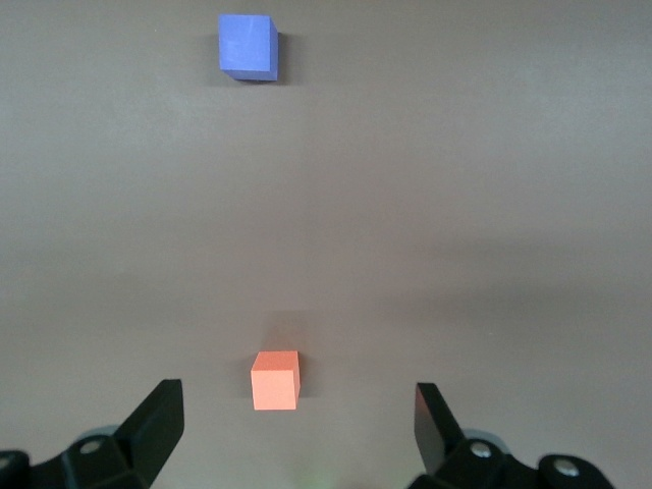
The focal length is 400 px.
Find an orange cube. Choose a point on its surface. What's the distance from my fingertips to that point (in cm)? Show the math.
Where the fingertips would meet: at (302, 389), depth ≈ 16.4 cm
Orange cube: at (276, 380), depth ≈ 54.9 cm
Ahead = object depth - fingertip depth = 54.9 - 16.4 = 38.5 cm
Right of the fingertips ≈ -6.2 cm
Down from the fingertips ≈ 12.8 cm
Distance = √(ahead² + right² + down²) = √(38.5² + (-6.2)² + 12.8²) = 41.0 cm
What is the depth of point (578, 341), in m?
0.583
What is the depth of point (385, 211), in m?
0.548
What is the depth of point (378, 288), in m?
0.572
